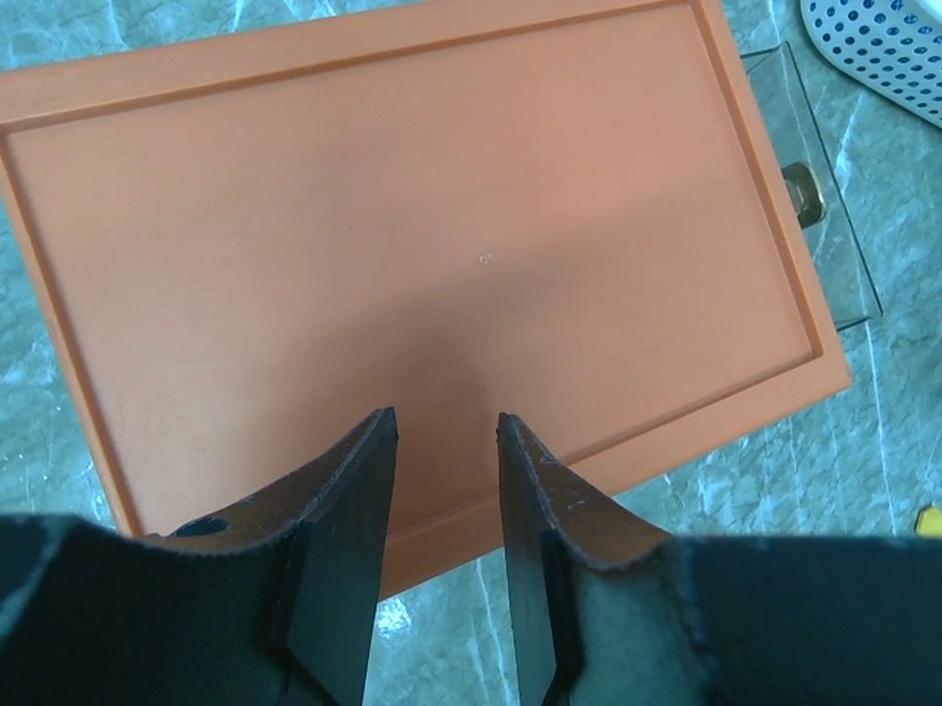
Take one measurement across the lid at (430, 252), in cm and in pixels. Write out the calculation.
True size ≈ 22.8 cm
Endpoints: (69, 378), (766, 137)
Size in the image = √((766 − 69)² + (378 − 137)²) = 737 px
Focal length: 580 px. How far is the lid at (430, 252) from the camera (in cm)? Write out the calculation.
Depth = focal length × true size / size in the image = 580 × 22.8 / 737 = 17.9 cm
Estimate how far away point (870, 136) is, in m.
0.410
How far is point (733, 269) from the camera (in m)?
0.197
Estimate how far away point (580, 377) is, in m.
0.179
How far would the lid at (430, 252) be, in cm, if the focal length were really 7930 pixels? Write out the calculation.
Depth = focal length × true size / size in the image = 7930 × 22.8 / 737 = 245.3 cm
